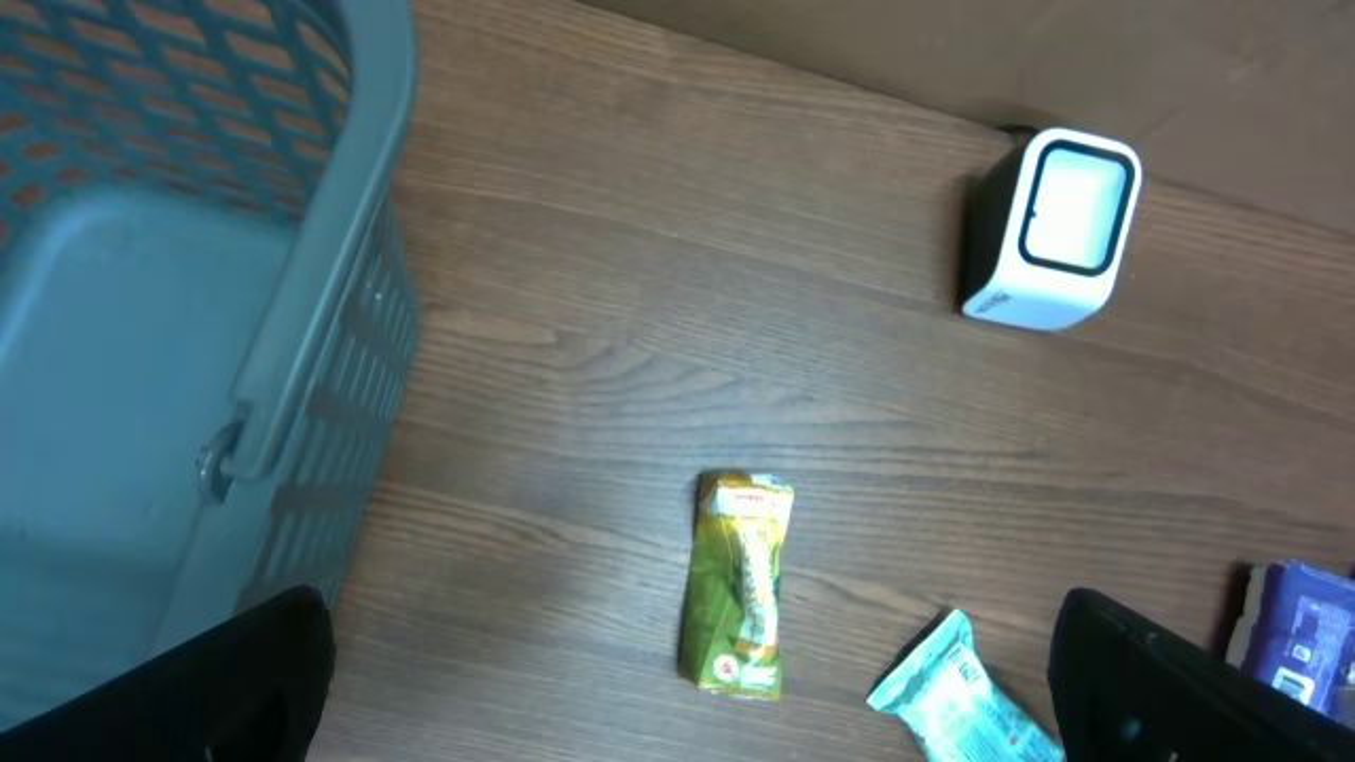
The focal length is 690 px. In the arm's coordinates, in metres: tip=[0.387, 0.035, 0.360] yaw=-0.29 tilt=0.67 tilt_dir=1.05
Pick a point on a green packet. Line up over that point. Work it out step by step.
Green packet: at (731, 617)
Where the gripper would land: (575, 541)
Error right in the picture ≈ 0.094 m
Error up in the picture ≈ -0.043 m
Picture right, in the arm's axes = (cos(yaw), sin(yaw)) = (cos(-0.29), sin(-0.29)) = (0.958, -0.286)
Picture up, in the arm's axes = (-sin(yaw), cos(yaw)) = (0.286, 0.958)
Move = error right * picture right + error up * picture up = 0.094 * (0.958, -0.286) + (-0.043) * (0.286, 0.958) = (0.078, -0.068) m
Goal = tip + move = (0.387, 0.035) + (0.078, -0.068) = (0.465, -0.033) m
Distance to move = sqrt(0.078^2 + (-0.068)^2) = 0.103 m
Lined up before moving (within 0.02 m)? 0.103 >= 0.02, so no
